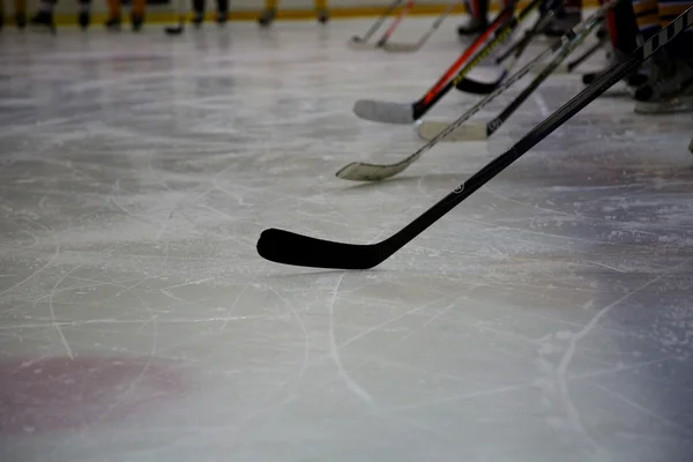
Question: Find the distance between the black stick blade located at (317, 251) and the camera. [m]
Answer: The black stick blade located at (317, 251) sits about 4.320m away.

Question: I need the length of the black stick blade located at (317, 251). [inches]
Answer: About 12.3in.

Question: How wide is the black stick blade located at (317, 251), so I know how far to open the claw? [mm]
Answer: About 69mm, judging by the image.

